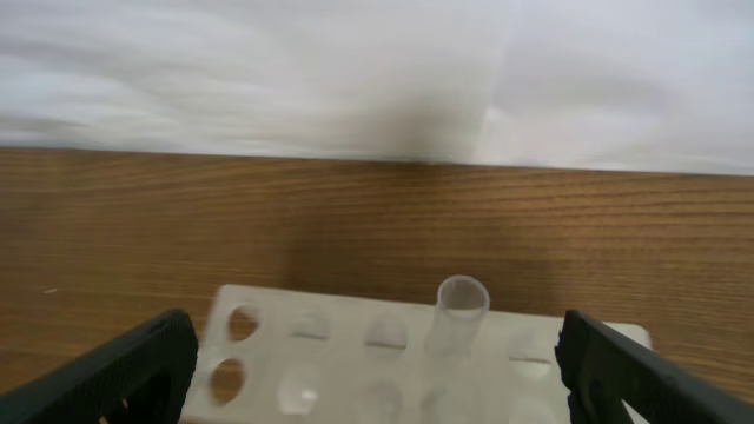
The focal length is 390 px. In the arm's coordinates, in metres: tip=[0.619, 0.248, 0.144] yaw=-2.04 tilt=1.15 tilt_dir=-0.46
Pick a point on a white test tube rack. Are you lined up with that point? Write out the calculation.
White test tube rack: at (352, 352)
Going straight down, the gripper lands at: (392, 371)
Offset right in the picture ≈ -0.016 m
Offset up in the picture ≈ 0.007 m
Picture right, in the arm's axes = (cos(yaw), sin(yaw)) = (cos(-2.04), sin(-2.04)) = (-0.452, -0.892)
Picture up, in the arm's axes = (-sin(yaw), cos(yaw)) = (0.892, -0.452)
Move = offset right × picture right + offset up × picture up = -0.016 × (-0.452, -0.892) + 0.007 × (0.892, -0.452) = (0.013, 0.011) m
Target = tip + move = (0.619, 0.248) + (0.013, 0.011) = (0.632, 0.259) m
Distance to move = √(0.013² + 0.011²) = 0.017 m
Lined up (within 0.02 m)? 0.017 < 0.02, so yes
